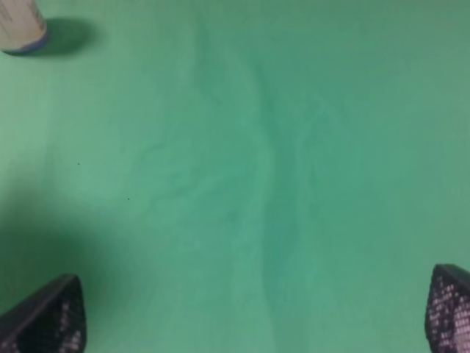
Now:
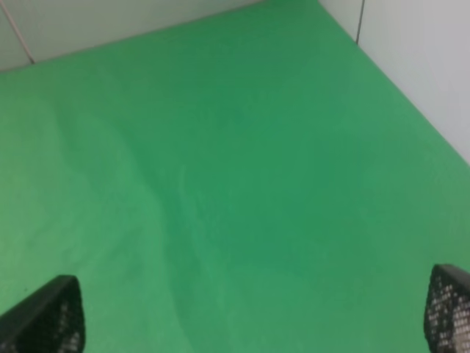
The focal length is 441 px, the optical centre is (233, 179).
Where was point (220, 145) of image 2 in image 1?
[357, 109]
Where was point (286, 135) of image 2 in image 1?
[436, 119]
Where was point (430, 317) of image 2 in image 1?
on the gripper
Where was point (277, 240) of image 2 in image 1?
[392, 232]
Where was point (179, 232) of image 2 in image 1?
[289, 189]
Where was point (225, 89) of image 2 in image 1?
[379, 47]
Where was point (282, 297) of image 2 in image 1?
[380, 293]
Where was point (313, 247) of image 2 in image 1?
[430, 253]
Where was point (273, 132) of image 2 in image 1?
[421, 110]
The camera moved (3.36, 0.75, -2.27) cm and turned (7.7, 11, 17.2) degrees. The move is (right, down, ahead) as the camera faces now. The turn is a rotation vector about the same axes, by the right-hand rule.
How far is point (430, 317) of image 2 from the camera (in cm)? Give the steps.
In image 1: it moves with the camera, so can't triangulate
Depth ≈ 11.7 cm
